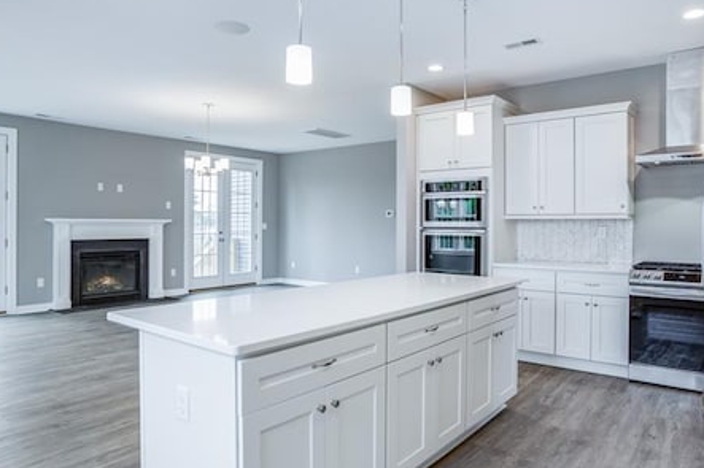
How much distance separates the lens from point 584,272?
4.02m

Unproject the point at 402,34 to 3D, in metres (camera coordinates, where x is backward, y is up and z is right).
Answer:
(-3.66, 1.52, 0.39)

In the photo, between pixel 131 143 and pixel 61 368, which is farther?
pixel 131 143

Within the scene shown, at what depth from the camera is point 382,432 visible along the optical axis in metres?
2.11

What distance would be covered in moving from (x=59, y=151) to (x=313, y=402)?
709 cm

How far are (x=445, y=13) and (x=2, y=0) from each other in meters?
2.90

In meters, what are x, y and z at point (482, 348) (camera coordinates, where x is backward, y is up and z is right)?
(-2.85, -0.68, 0.78)

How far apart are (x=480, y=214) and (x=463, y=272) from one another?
22.6 inches

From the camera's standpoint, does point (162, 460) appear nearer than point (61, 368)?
Yes

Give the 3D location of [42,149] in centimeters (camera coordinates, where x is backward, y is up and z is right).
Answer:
(-717, 118, -430)

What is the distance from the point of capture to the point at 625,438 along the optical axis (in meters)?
2.83

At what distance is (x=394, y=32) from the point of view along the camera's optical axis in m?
3.65

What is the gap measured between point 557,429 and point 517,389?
0.51 meters

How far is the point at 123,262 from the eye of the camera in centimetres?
799

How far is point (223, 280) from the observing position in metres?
9.50

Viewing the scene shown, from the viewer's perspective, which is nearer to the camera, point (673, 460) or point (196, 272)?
point (673, 460)

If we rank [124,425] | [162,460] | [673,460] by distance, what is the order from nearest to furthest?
[162,460] → [673,460] → [124,425]

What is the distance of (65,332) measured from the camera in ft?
19.2

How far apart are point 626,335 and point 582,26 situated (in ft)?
8.04

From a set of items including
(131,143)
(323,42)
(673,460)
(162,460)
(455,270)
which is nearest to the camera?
(162,460)

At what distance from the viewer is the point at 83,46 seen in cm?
417

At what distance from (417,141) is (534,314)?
2.07m

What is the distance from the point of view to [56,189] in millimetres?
7313
